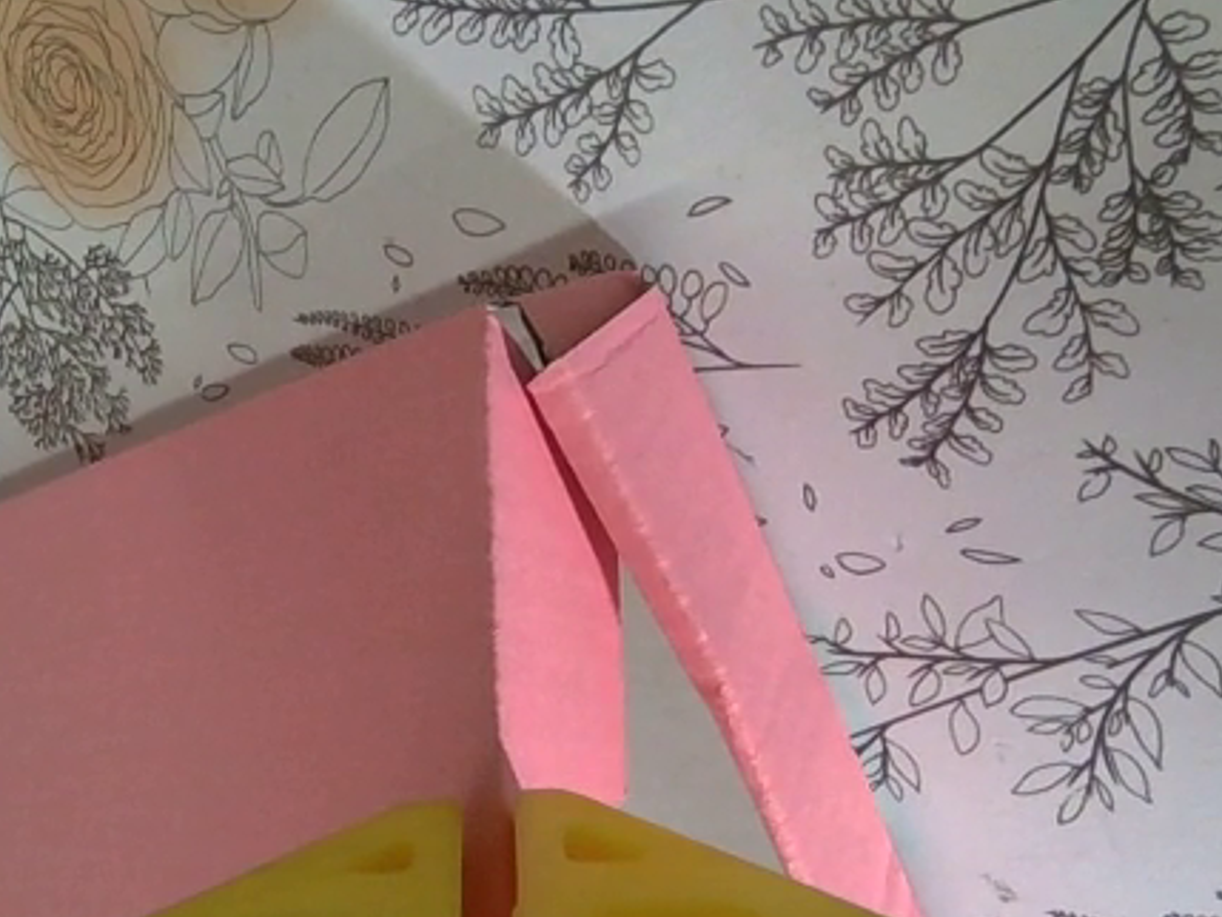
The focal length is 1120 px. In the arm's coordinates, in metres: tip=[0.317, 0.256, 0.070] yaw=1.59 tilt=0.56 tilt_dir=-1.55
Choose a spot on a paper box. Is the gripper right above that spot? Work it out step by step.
Paper box: pixel (323, 608)
Spot straight below the gripper: (674, 614)
Gap right in the picture ≈ -0.033 m
Gap up in the picture ≈ 0.002 m
Picture right, in the arm's axes = (cos(yaw), sin(yaw)) = (cos(1.59), sin(1.59)) = (-0.019, 1.000)
Picture up, in the arm's axes = (-sin(yaw), cos(yaw)) = (-1.000, -0.019)
Move = gap right * picture right + gap up * picture up = -0.033 * (-0.019, 1.000) + 0.002 * (-1.000, -0.019) = (-0.001, -0.033) m
Target = tip + move = (0.317, 0.256) + (-0.001, -0.033) = (0.316, 0.223) m
Distance to move = sqrt((-0.001)^2 + (-0.033)^2) = 0.033 m
Lined up (within 0.02 m)? 0.033 >= 0.02, so no
